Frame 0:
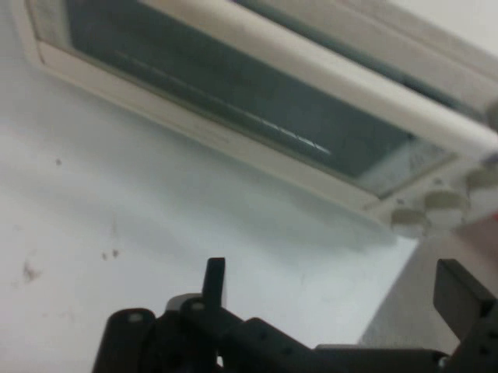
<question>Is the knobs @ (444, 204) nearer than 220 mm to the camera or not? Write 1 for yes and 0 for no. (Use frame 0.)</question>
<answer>0</answer>
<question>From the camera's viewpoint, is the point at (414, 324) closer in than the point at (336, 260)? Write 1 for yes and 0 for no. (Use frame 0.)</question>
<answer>0</answer>
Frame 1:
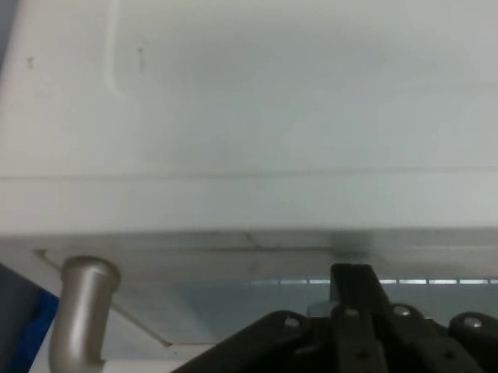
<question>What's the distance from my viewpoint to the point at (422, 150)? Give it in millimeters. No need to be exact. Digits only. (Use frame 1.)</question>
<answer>188</answer>
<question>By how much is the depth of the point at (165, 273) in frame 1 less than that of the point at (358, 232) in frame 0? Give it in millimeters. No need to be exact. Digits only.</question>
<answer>353</answer>
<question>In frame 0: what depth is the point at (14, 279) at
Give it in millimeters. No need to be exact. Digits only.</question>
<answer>467</answer>
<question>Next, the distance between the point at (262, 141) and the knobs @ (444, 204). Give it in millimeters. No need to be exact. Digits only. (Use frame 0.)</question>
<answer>196</answer>
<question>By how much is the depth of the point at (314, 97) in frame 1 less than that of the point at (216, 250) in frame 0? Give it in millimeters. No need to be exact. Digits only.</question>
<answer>321</answer>
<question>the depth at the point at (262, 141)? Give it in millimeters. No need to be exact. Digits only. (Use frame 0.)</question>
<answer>521</answer>
